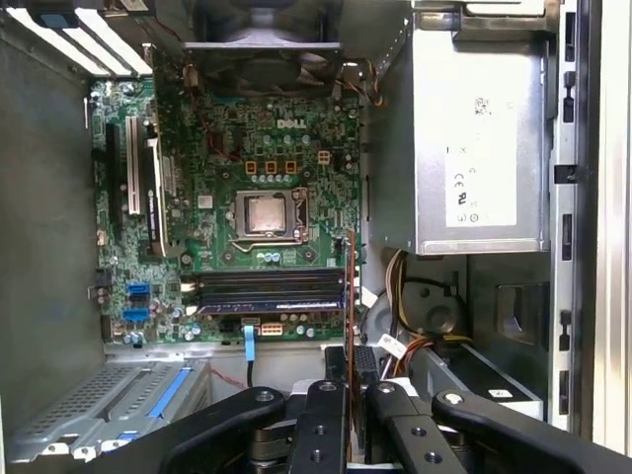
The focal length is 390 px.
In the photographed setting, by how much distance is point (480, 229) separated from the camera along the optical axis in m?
0.230

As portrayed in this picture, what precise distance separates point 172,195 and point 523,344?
0.280 m

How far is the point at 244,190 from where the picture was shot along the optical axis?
0.363m

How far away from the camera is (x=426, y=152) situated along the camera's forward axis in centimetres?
22.6

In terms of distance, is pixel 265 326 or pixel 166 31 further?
pixel 265 326

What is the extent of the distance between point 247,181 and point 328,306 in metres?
0.137

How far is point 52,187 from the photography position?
302 mm

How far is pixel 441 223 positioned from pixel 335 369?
0.122 meters

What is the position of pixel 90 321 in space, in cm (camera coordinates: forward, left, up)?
(34.7, 20.3, -7.2)

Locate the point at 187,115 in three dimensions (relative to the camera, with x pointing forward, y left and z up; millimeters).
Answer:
(356, 119, 116)

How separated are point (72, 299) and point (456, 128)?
0.321 metres

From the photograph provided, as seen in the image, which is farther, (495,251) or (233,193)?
(233,193)

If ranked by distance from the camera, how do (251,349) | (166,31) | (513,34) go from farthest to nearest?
(251,349), (166,31), (513,34)

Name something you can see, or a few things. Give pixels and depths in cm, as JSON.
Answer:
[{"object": "silver power supply", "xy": [474, 149], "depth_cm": 22.7}, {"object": "processor socket", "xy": [269, 214], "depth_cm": 36.0}, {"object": "fan", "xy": [262, 43], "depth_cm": 21.8}]

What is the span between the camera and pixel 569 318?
225 mm

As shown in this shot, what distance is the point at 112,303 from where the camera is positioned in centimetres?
36.2

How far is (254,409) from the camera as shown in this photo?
0.102m

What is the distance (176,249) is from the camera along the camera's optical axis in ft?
1.059
